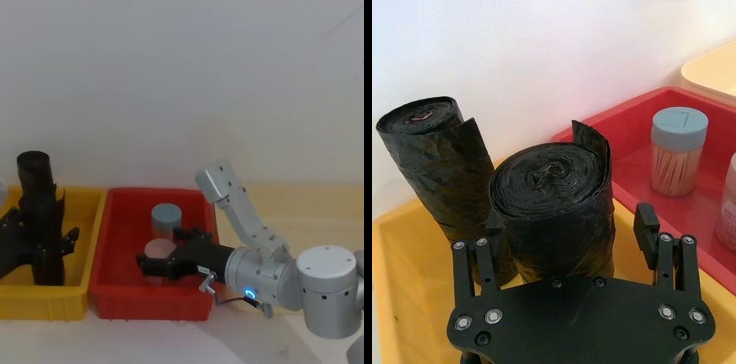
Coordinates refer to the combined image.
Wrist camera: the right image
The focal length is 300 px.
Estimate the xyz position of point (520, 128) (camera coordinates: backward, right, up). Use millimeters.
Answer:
(-299, -33, 53)

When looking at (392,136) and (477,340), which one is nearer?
(477,340)

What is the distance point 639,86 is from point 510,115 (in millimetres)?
183

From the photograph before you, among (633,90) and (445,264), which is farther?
(633,90)

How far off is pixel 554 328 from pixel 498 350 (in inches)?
0.77

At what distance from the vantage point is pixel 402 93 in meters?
0.226

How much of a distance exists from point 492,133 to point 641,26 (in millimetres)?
211

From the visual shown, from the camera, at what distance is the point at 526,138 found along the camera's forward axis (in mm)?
308

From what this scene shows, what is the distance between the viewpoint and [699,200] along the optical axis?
311 millimetres

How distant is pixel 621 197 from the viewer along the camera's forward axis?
0.234m

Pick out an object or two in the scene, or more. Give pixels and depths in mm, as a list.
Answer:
- slimmer roll [434, 151]: 171 mm

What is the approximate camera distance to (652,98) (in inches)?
14.23

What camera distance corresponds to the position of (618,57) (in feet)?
1.098

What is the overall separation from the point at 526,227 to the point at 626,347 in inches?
2.00

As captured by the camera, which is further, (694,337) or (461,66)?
(461,66)

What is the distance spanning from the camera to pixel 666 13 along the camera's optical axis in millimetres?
346

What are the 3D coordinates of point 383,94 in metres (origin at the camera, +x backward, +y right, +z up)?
(-0.220, -0.124, 0.064)

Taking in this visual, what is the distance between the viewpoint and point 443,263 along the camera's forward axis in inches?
11.53
